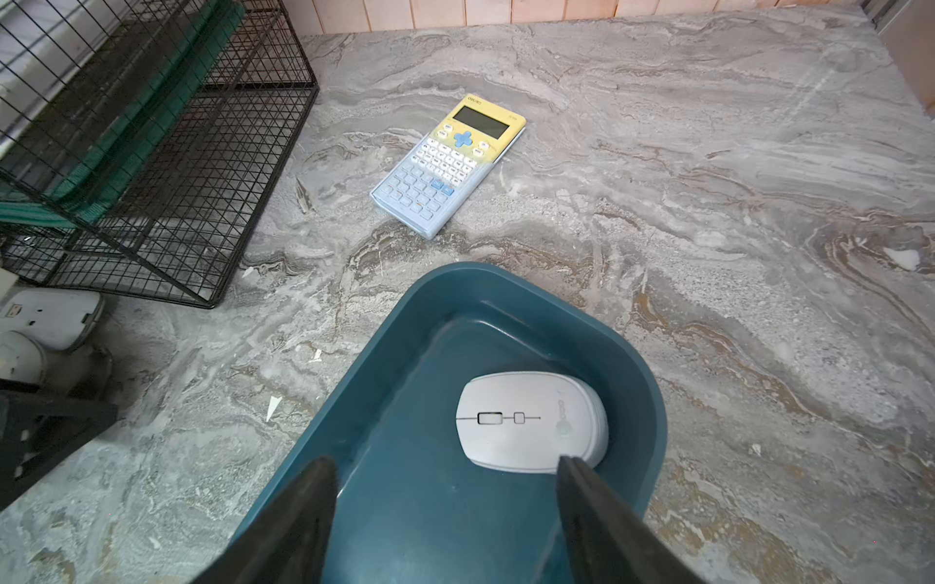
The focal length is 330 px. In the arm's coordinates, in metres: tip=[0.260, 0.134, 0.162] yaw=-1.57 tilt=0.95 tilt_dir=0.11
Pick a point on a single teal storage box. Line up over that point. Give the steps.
Single teal storage box: at (405, 344)
Where the gripper would land: (482, 473)
Gap right in the image ≈ -0.050 m
Gap up in the image ≈ 0.076 m
Image right, in the arm's axes = (cos(yaw), sin(yaw)) = (cos(-1.57), sin(-1.57)) = (0.001, -1.000)
Image up, in the arm's axes = (-sin(yaw), cos(yaw)) = (1.000, 0.001)
Move = gap right · image right + gap up · image up = -0.050 · (0.001, -1.000) + 0.076 · (1.000, 0.001) = (0.076, 0.050) m
Goal = tip + move = (0.260, 0.134) + (0.076, 0.050) = (0.336, 0.184) m
Distance to move = √(0.076² + 0.050²) = 0.091 m
Already lined up (within 0.02 m)? 0.091 ≥ 0.02, so no
